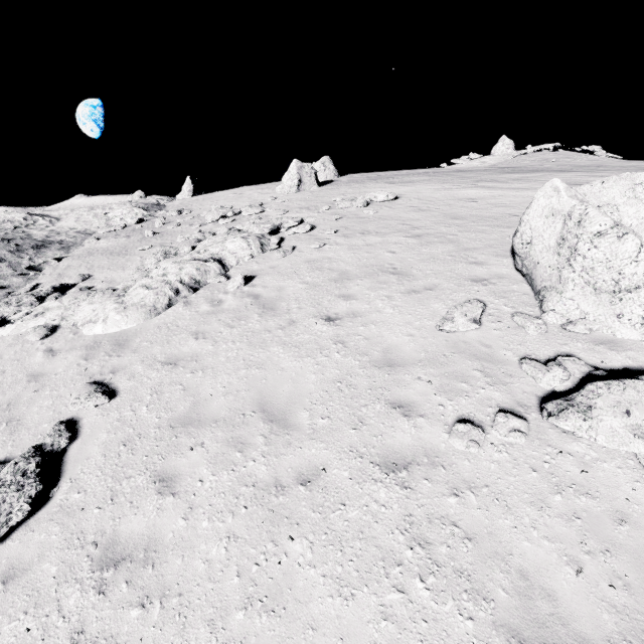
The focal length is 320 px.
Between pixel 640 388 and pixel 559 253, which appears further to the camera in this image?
pixel 559 253

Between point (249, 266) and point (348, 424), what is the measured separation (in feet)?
28.0

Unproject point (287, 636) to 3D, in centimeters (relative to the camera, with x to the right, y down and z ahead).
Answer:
(-38, 345, 353)

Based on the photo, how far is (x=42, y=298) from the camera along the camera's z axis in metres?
12.3

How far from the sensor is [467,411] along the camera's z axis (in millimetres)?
5484

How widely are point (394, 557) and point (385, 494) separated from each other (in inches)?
30.0

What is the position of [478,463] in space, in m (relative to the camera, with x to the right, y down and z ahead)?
(2.30, 2.08, 4.73)

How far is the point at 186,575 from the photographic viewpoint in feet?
13.6

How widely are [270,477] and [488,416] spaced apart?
3.69 metres

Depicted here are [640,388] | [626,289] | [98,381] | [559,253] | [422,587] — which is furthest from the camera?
[98,381]

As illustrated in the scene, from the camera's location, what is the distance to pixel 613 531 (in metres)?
3.85

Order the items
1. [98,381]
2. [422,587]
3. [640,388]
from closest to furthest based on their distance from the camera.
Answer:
[422,587] < [640,388] < [98,381]

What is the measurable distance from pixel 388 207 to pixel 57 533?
16.9m

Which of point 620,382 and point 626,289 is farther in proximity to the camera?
point 626,289

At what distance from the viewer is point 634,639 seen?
3143 millimetres

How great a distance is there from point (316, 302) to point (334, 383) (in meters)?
3.35

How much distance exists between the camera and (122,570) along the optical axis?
4297 mm

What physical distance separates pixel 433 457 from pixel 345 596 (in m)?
2.16

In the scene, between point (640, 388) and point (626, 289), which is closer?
point (640, 388)

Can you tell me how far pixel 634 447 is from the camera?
14.0 ft

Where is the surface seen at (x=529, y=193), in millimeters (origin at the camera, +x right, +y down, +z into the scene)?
(10144, -6263, 15719)

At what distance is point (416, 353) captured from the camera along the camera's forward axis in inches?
270

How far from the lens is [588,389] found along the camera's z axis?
4.91 meters
